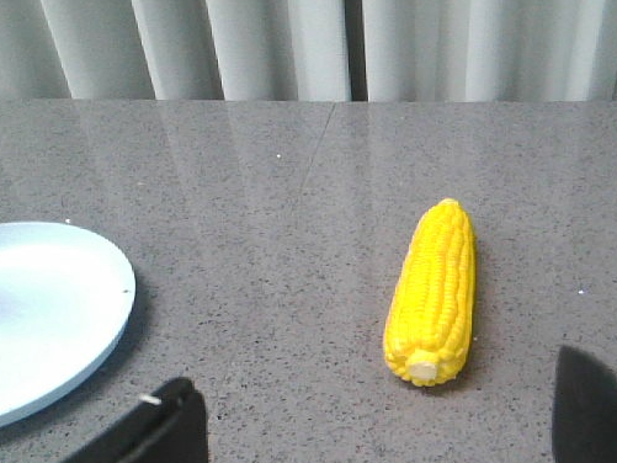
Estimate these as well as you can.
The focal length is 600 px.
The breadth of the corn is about 5 cm.
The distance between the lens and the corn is 34 cm.
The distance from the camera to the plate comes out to 45 cm.
